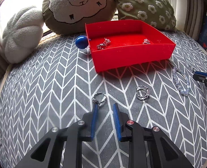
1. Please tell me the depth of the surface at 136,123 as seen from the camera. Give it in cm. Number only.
7.5
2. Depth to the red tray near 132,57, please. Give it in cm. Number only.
15.5
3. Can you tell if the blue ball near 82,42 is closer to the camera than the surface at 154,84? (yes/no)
no
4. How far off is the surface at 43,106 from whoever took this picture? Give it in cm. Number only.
13.9
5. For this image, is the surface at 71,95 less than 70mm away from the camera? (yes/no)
no
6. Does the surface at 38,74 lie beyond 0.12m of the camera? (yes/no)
yes
